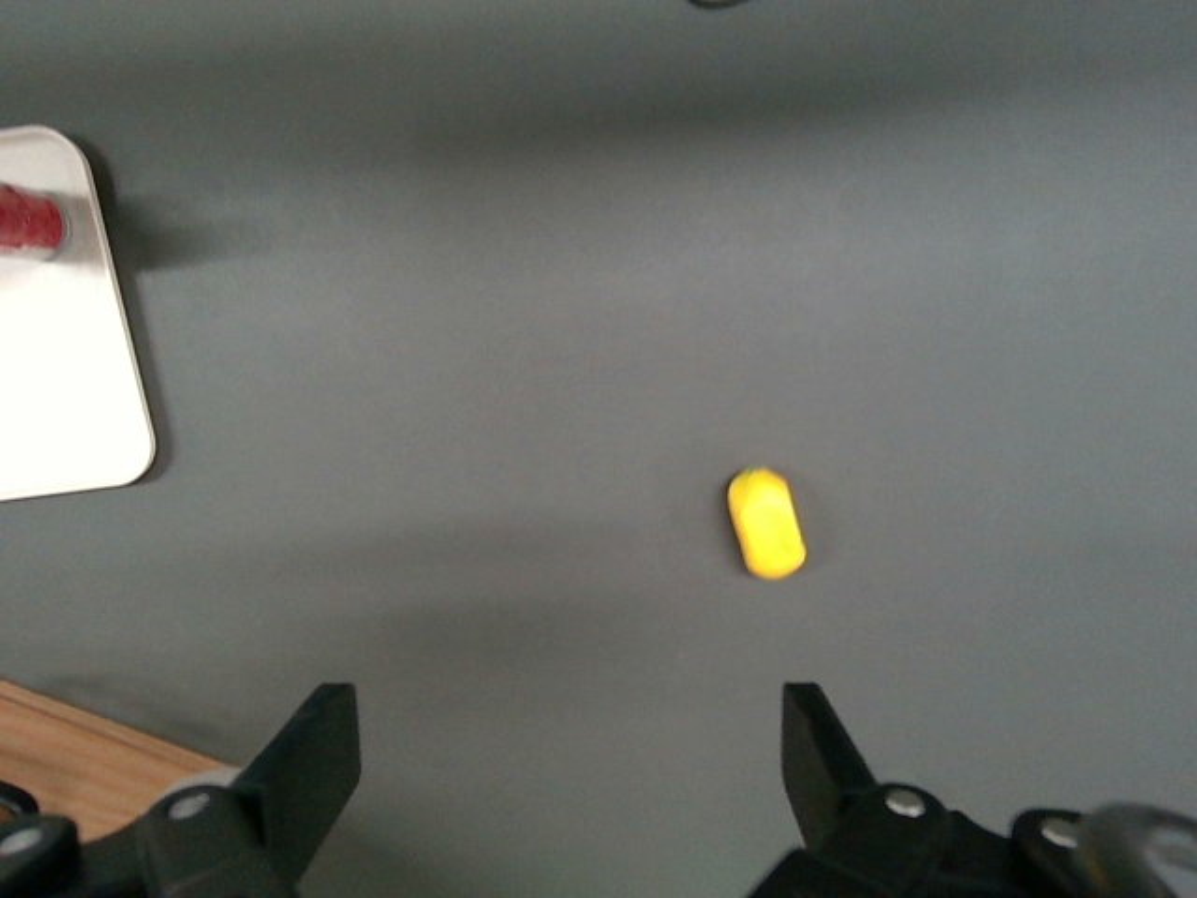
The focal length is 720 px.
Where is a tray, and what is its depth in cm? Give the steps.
Position in the image: (75, 401)
Opposite edges: (79, 148), (79, 491)
Size in pixels = 491 - 148 = 343 px
Actual size ≈ 26.0 cm
Distance from the camera = focal length × actual size / size in pixels = 720 × 26.0 / 343 = 54.6 cm
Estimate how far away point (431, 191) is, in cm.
52.1
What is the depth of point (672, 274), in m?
0.522
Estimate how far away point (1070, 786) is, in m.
0.575
